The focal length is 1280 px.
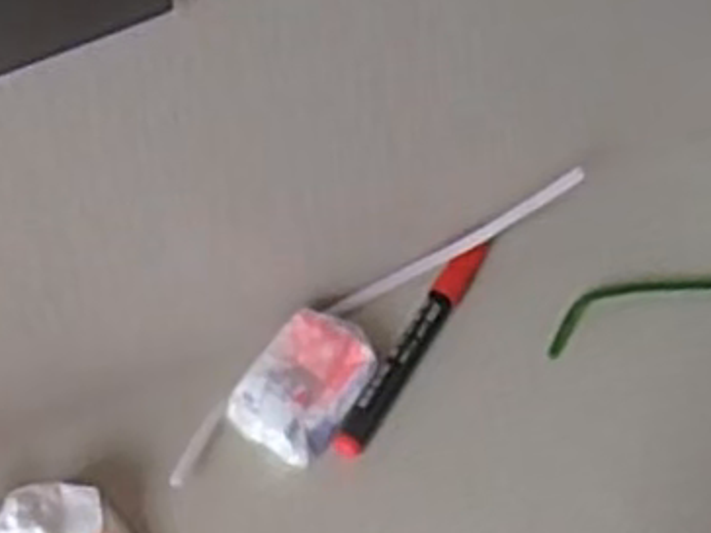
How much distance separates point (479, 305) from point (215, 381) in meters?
0.147

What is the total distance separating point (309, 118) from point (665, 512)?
0.263 m

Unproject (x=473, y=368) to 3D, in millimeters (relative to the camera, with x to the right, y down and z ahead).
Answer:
(62, 53, 676)

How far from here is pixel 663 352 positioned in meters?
0.678

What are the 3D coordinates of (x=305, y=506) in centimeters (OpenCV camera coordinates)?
(-2.5, 12.0, 64.5)

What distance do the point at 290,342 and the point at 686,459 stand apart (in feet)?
0.688

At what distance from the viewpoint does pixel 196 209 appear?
59.9cm

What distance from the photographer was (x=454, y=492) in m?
0.646

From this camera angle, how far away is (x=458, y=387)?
0.672 metres

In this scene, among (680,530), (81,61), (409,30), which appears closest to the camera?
(81,61)

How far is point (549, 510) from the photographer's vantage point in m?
0.641

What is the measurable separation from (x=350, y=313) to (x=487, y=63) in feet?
0.530

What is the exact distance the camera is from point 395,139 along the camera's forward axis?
2.036 feet

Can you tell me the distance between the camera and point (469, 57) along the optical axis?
1.980ft

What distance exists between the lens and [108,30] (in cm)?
48.1

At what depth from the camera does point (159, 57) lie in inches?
20.15

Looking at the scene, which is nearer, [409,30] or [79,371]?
[409,30]

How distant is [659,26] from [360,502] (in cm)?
29.0

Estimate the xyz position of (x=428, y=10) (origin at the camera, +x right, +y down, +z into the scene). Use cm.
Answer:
(3.3, -11.5, 56.6)

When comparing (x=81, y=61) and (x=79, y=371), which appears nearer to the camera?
(x=81, y=61)

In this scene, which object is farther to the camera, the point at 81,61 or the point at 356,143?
the point at 356,143

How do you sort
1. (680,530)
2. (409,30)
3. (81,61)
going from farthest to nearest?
(680,530)
(409,30)
(81,61)

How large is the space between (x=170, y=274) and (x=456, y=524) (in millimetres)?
187
